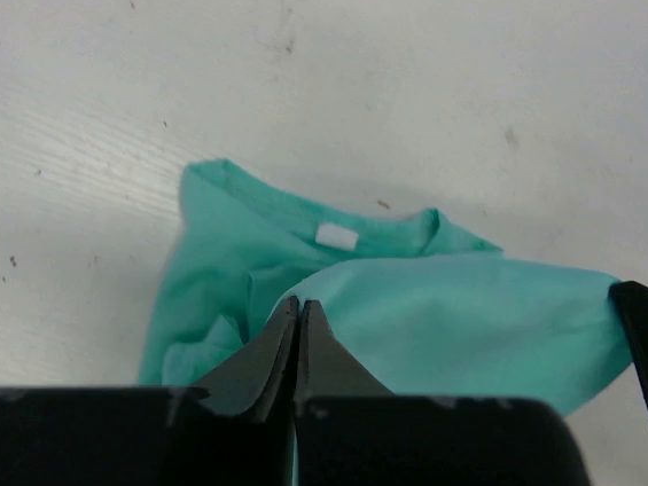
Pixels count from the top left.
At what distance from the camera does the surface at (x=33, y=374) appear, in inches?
~9.9 inches

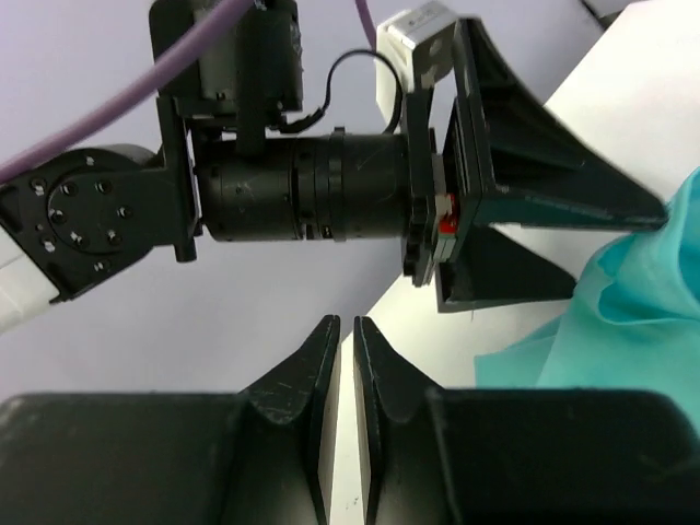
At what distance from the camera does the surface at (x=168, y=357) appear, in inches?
~20.8 inches

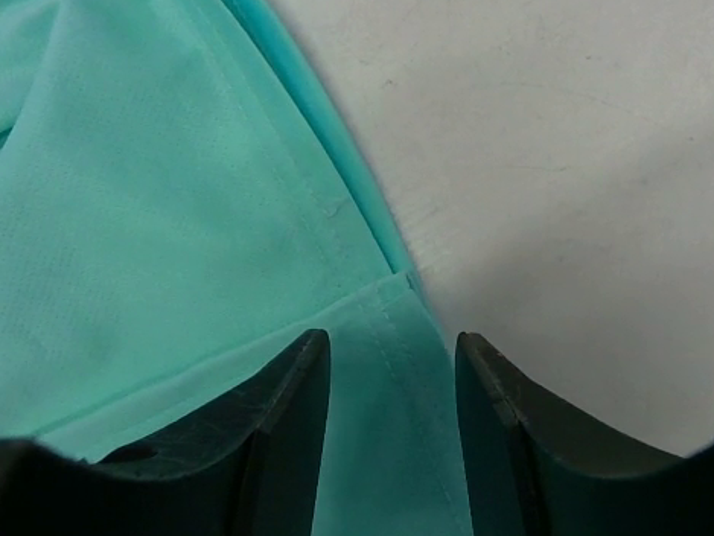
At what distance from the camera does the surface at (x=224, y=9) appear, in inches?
~7.0 inches

